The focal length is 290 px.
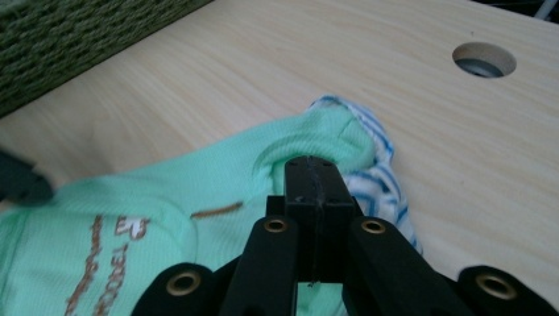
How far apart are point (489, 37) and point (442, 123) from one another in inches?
4.78

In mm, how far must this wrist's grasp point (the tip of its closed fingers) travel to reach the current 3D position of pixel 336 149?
71

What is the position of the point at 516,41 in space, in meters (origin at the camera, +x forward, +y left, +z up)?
(0.255, -0.213, 0.104)

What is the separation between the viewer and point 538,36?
0.256m

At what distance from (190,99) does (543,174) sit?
0.268 metres

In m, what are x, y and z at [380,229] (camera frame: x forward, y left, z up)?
(0.070, -0.025, -0.018)

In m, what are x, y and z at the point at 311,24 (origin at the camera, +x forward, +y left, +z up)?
(0.301, -0.034, 0.141)

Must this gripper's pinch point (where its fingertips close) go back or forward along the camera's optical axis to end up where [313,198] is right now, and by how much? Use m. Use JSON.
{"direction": "back", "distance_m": 0.035}

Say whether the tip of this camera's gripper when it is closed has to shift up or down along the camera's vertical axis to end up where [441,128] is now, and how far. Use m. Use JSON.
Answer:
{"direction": "up", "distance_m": 0.028}

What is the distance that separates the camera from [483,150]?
19.9cm

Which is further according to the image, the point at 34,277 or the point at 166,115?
the point at 166,115

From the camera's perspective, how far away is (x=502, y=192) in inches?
7.10

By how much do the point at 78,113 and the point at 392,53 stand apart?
0.295m

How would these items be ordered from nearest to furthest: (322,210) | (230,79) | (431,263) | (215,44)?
(322,210) → (431,263) → (230,79) → (215,44)

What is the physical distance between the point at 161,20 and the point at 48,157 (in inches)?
7.34

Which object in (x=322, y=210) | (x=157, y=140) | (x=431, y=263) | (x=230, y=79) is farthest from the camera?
(x=230, y=79)

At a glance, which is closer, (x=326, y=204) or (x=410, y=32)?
(x=326, y=204)

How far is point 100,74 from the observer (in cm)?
29.1

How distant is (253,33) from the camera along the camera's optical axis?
0.302 metres

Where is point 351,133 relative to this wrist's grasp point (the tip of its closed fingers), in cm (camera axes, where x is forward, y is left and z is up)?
(6.7, -3.6, 2.2)

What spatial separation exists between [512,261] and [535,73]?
0.168m

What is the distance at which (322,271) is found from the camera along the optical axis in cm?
7.5

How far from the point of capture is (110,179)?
217mm

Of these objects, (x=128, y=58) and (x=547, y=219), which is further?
(x=128, y=58)

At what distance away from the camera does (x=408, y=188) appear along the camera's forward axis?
0.189 meters

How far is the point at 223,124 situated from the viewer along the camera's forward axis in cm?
23.6

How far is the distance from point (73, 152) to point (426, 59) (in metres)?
0.315
